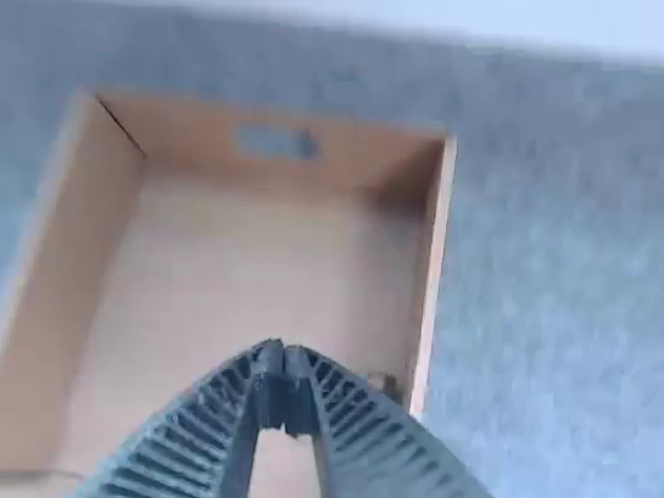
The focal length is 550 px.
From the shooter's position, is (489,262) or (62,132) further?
(62,132)

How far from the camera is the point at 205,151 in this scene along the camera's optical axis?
354 millimetres

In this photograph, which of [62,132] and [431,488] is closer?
[431,488]

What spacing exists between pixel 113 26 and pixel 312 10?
156 mm

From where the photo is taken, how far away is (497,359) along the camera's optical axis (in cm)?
31.7

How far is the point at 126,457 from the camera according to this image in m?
0.09

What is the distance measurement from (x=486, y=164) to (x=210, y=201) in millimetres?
184

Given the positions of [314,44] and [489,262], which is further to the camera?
[314,44]

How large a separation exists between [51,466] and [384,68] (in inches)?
12.96

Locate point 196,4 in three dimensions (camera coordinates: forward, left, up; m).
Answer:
(0.435, 0.105, 0.191)

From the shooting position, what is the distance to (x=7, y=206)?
0.39m

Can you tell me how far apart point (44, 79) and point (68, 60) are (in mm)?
23

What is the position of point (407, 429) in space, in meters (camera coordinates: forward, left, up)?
(0.097, -0.013, -0.031)

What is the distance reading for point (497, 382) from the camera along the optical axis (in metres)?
0.31

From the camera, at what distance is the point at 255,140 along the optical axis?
13.23 inches

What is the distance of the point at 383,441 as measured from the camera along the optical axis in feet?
0.31

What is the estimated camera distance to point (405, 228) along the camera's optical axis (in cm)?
34.8

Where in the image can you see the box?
(434, 245)
